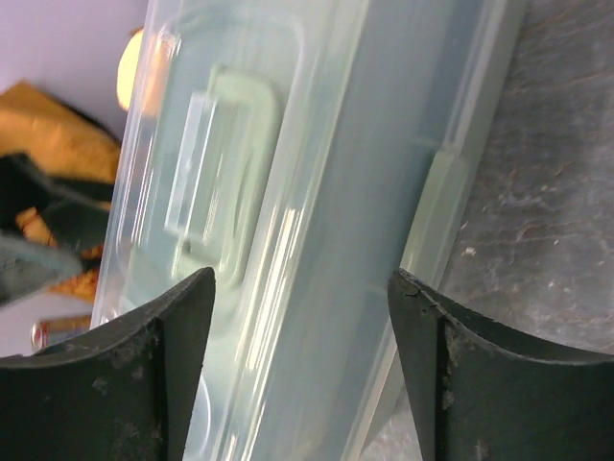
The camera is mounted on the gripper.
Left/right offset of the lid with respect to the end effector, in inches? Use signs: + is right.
-0.3
